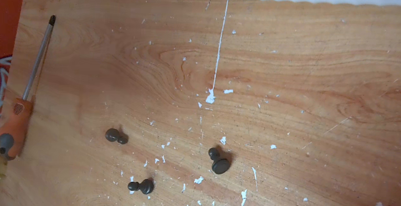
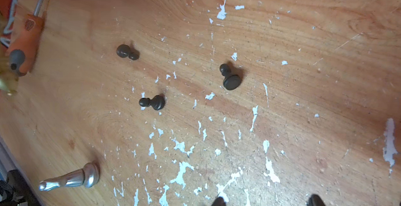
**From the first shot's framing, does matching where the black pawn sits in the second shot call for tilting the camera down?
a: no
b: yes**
b

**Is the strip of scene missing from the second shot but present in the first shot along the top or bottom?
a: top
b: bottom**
a

